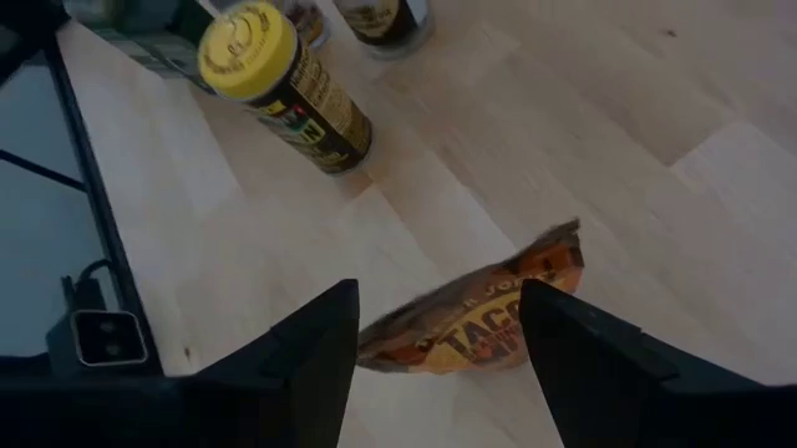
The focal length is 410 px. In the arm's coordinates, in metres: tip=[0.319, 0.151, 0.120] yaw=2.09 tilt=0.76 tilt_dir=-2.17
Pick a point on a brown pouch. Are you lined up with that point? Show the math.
Brown pouch: at (452, 331)
Going straight down, the gripper lands at: (449, 296)
Offset right in the image ≈ -0.006 m
Offset up in the image ≈ -0.008 m
Image right, in the arm's axes = (cos(yaw), sin(yaw)) = (cos(2.09), sin(2.09)) = (-0.496, 0.868)
Image up, in the arm's axes = (-sin(yaw), cos(yaw)) = (-0.868, -0.496)
Move = offset right · image right + offset up · image up = -0.006 · (-0.496, 0.868) + (-0.008) · (-0.868, -0.496) = (0.010, -0.001) m
Goal = tip + move = (0.319, 0.151) + (0.010, -0.001) = (0.329, 0.150) m
Length of the move = √(0.010² + (-0.001)²) = 0.010 m
Lined up (within 0.02 m)? 0.010 < 0.02, so yes
